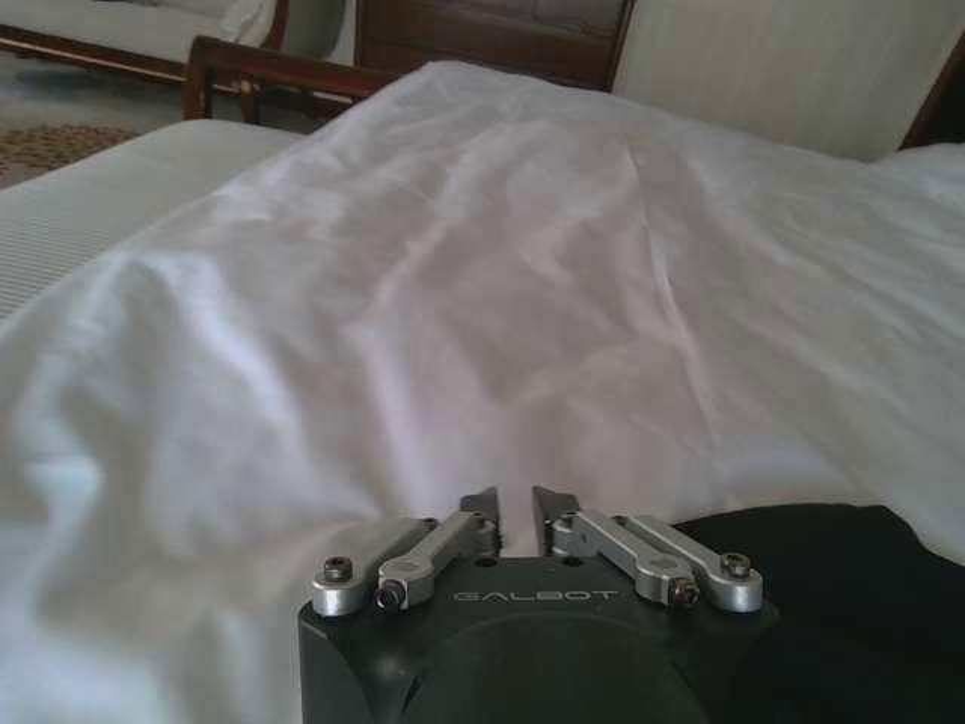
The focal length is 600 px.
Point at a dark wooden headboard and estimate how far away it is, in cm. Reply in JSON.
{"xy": [561, 41], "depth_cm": 250.3}
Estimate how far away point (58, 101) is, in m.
2.592
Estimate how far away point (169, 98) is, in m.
2.928
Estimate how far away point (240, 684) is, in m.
0.180
